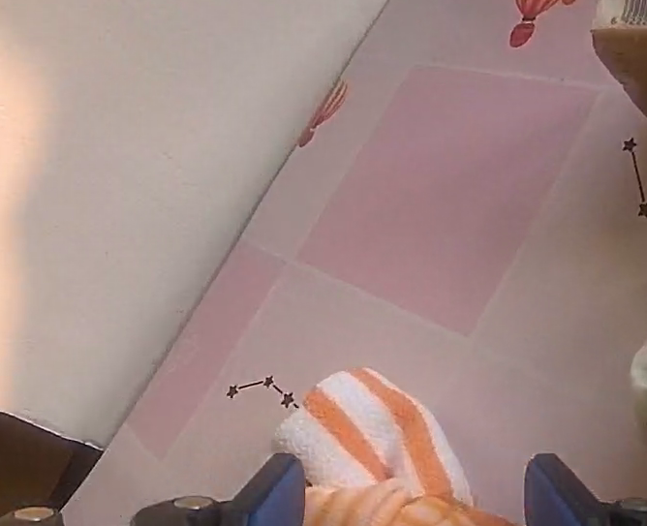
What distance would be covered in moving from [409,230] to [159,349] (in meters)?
0.13

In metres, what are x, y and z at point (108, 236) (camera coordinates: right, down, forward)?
(-0.088, -0.011, 0.290)

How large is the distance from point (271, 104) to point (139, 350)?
12.3 cm

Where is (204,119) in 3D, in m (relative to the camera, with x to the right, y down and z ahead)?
(-0.050, -0.060, 0.298)

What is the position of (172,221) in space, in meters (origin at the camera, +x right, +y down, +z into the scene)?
(-0.064, -0.018, 0.306)

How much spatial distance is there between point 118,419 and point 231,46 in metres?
0.17

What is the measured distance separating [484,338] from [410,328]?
3.1cm

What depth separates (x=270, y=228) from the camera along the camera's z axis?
32.8cm

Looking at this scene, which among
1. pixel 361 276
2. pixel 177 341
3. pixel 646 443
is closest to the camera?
pixel 646 443

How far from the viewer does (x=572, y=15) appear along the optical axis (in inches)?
10.69

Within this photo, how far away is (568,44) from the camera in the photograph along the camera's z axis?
10.53 inches

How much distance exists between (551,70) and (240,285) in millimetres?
162

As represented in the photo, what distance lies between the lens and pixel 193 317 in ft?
1.10

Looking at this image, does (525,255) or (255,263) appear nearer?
(525,255)

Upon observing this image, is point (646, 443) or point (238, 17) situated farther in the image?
point (238, 17)

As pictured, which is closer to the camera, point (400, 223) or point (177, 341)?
point (400, 223)

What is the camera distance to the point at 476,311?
245mm

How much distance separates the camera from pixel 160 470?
12.02 inches

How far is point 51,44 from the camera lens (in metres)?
0.25

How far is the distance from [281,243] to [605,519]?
240 mm

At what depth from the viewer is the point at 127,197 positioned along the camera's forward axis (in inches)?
11.39

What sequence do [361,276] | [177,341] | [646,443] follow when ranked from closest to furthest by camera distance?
[646,443] < [361,276] < [177,341]

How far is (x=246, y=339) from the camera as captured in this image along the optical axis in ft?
1.01
